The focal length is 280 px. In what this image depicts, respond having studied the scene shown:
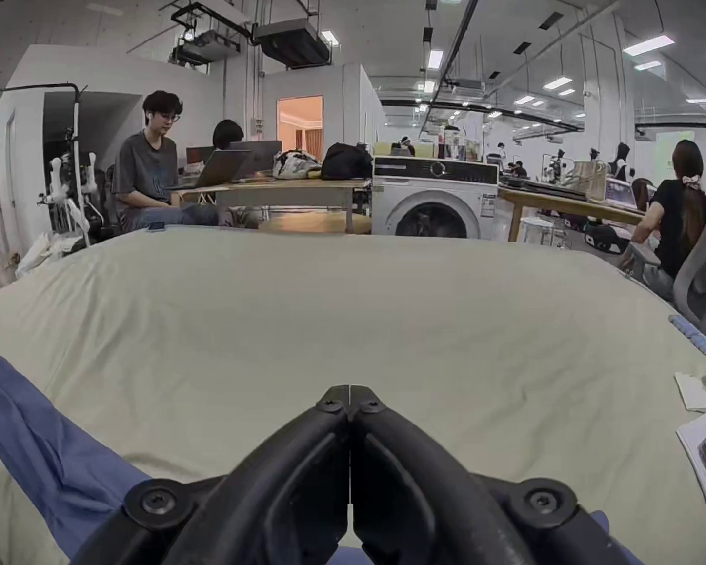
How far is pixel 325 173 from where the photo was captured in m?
1.173

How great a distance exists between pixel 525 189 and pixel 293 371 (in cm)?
131.2

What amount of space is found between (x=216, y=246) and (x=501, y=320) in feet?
2.707

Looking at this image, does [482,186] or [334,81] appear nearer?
[482,186]

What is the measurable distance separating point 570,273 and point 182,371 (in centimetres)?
92.9

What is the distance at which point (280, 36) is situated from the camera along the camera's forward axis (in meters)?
3.524

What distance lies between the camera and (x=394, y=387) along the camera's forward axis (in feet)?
1.009

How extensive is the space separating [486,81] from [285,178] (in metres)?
8.636

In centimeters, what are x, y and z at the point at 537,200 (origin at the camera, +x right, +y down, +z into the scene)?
(85.6, -36.6, 106.4)

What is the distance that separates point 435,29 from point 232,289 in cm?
881.1

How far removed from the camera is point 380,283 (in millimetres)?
577

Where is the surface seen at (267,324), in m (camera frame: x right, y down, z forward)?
(-0.135, 0.068, 0.422)

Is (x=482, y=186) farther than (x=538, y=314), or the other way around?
(x=482, y=186)

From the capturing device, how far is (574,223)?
12.090 ft

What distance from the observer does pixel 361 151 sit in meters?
1.153

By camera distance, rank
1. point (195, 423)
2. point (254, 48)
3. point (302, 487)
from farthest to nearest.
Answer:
point (254, 48) > point (195, 423) > point (302, 487)

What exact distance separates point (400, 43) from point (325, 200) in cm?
792.8

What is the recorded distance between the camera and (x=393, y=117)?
7028 mm

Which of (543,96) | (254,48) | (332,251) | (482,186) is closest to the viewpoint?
(332,251)

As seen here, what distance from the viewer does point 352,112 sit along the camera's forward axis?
531.6cm

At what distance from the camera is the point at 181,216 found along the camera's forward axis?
1291 mm

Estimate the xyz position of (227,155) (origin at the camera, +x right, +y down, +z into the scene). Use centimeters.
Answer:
(-59.4, -59.5, 113.3)

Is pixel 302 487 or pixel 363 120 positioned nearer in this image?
pixel 302 487
